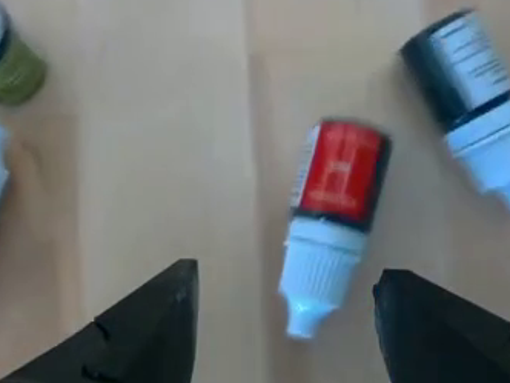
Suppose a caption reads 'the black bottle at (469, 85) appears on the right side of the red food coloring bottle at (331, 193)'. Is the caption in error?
no
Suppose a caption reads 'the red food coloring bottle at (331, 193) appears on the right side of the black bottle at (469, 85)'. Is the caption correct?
no
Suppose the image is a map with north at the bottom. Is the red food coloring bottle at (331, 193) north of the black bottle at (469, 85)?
yes
